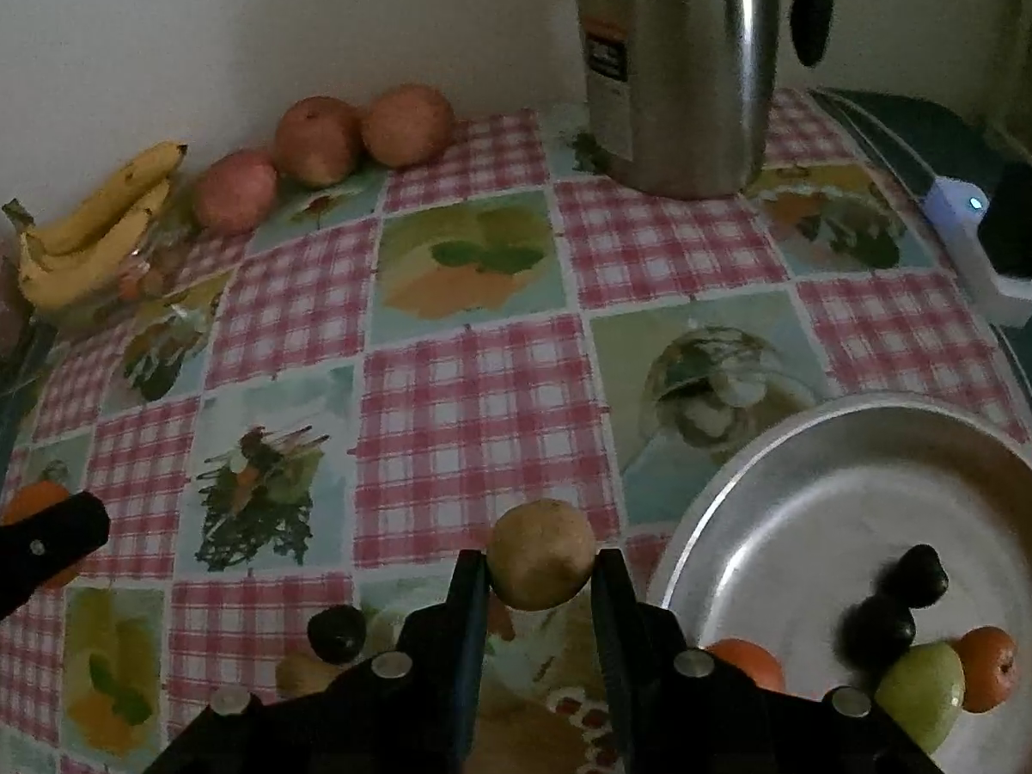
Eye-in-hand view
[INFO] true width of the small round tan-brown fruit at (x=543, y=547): 24 mm
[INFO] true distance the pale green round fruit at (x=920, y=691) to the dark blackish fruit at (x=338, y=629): 236 mm
